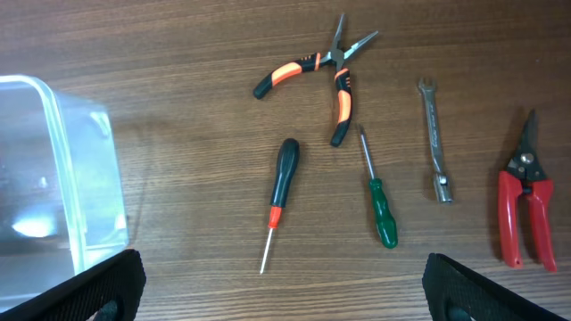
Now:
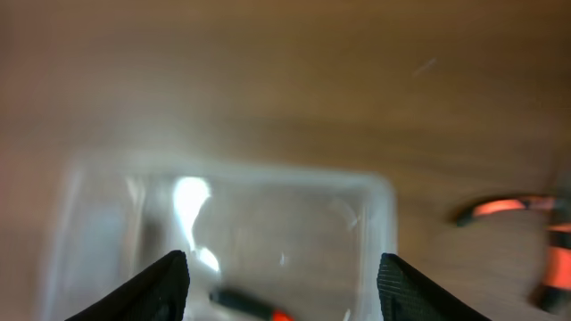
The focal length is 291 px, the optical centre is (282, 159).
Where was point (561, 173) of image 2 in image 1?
[331, 36]
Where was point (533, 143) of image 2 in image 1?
[306, 18]
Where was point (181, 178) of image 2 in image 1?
out of view
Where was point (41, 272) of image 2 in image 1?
out of view
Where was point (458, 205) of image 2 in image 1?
[257, 83]
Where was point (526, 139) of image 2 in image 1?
[301, 16]
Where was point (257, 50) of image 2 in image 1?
out of view
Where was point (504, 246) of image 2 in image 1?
[299, 105]
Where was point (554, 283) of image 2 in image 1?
[340, 122]
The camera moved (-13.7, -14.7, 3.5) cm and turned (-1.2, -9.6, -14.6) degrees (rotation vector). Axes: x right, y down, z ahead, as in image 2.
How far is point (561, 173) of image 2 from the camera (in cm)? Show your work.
In image 1: (331, 36)
Lens distortion: small
With the camera's turn undone = (331, 36) rotated by (1.2, 9.6, 14.6) degrees = (416, 46)
Parallax in x = 416 - 561 = -145 px
Pixels from centre = 416 - 282 = 134 px
Depth = (focal length · move right - pixels from centre · move ahead) / parallax = (291 · (-13.7) - 134 · 3.5) / (-145) = (-3986.7 - 469) / (-145) = -4455.7 / (-145) = 30.7 cm
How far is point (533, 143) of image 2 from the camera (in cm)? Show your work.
In image 1: (306, 18)
Lens distortion: small
With the camera's turn undone = (306, 18) rotated by (1.2, 9.6, 14.6) degrees = (394, 22)
Parallax in x = 394 - 533 = -139 px
Pixels from centre = 394 - 282 = 112 px
Depth = (focal length · move right - pixels from centre · move ahead) / parallax = (291 · (-13.7) - 112 · 3.5) / (-139) = (-3986.7 - 392) / (-139) = -4378.7 / (-139) = 31.5 cm
